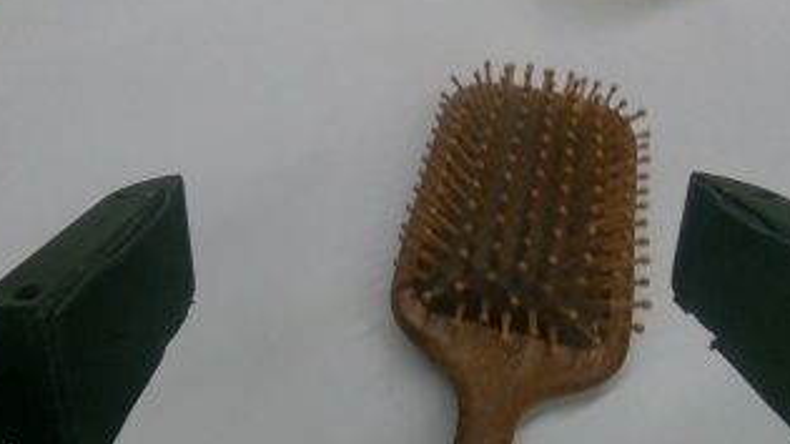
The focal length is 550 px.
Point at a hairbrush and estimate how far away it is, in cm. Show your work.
Location: (525, 242)
Endpoints: (397, 264), (640, 264)
Apparent span = 640 - 397 = 243 px
Actual span ~ 8.6 cm
Depth = focal length * actual span / apparent span = 550 * 8.6 / 243 = 19.5 cm
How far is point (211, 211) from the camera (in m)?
0.23
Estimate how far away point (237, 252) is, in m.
0.22
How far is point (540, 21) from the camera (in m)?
0.30
